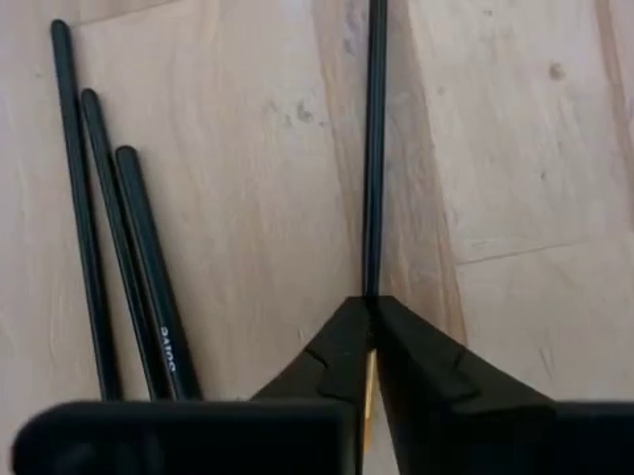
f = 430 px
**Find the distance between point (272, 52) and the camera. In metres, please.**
Roughly 0.108 m

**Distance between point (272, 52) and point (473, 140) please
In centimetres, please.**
Roughly 5.4 cm

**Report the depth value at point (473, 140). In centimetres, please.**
Roughly 10.4 cm

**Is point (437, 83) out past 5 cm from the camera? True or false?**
True

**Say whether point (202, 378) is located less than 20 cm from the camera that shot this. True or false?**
True

